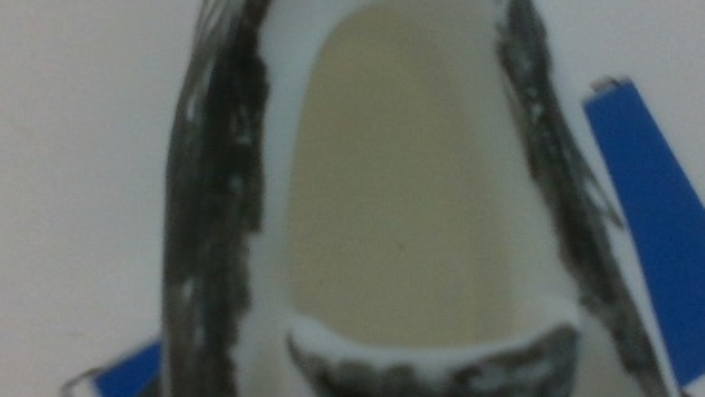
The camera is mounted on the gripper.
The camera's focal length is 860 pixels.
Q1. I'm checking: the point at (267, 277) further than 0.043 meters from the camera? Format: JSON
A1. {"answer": true}

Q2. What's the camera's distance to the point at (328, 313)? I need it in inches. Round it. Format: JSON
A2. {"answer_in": 4}

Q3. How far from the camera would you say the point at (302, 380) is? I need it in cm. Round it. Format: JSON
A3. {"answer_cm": 6}

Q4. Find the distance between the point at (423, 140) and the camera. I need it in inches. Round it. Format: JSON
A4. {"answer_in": 6}

